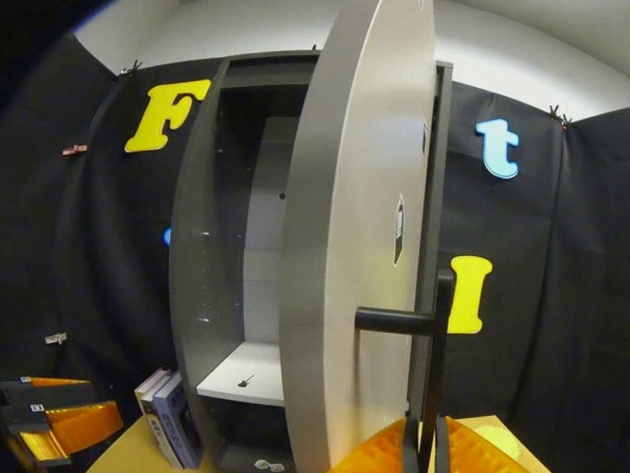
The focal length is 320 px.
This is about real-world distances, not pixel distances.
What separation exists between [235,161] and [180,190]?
0.217 meters

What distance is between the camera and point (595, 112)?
98.6cm

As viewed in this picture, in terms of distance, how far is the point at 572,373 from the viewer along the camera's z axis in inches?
25.61

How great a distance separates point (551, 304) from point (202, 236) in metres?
1.079

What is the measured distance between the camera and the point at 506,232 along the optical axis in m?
0.906

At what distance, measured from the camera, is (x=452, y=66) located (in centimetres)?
39.4

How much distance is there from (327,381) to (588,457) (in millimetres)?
1072

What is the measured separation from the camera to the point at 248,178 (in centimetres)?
73.6

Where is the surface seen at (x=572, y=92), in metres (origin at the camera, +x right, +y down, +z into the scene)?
(1.120, -0.883, 1.008)

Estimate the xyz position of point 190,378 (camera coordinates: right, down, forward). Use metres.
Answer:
(-0.229, 0.246, 0.453)

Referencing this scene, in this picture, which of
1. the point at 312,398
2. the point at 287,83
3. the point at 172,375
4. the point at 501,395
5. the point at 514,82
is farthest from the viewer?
the point at 514,82

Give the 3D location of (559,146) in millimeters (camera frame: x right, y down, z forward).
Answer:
(926, -466, 948)

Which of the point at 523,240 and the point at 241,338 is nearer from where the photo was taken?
the point at 241,338

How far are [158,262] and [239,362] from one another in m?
0.504

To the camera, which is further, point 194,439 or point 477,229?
point 477,229

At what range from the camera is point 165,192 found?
92.9cm

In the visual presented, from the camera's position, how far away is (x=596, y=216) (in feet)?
2.359

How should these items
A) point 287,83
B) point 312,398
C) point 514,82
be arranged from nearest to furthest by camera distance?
point 312,398
point 287,83
point 514,82

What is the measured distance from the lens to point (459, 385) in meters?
0.866

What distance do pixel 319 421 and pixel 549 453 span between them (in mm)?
1161

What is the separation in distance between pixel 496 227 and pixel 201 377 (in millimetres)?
960

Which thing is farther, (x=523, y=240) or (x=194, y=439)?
(x=523, y=240)

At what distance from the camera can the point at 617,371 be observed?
0.484 metres
